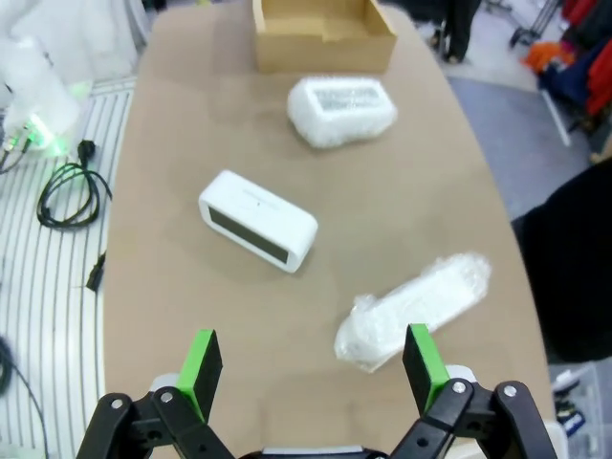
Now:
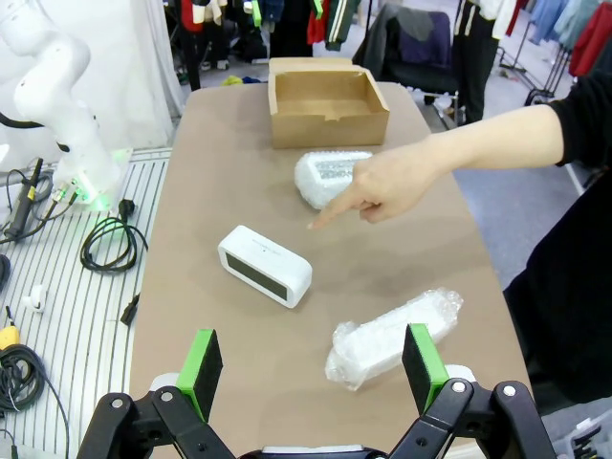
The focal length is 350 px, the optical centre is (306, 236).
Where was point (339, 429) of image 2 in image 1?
[354, 415]
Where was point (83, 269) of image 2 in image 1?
[41, 227]
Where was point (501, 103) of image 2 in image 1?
[485, 38]
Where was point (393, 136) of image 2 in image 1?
[396, 62]
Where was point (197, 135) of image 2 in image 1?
[166, 60]
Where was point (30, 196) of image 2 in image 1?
out of view
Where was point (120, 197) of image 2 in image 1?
[79, 138]
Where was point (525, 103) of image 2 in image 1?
[511, 41]
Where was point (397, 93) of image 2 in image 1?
[398, 17]
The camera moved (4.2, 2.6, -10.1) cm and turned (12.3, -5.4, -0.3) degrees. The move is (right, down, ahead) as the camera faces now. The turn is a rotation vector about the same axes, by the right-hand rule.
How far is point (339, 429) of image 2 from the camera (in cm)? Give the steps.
In image 1: (354, 415)
Lens distortion: too large to triangulate
Depth: about 40.3 cm
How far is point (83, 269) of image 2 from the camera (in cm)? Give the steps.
In image 1: (41, 227)
Lens distortion: too large to triangulate
Depth: about 68.3 cm
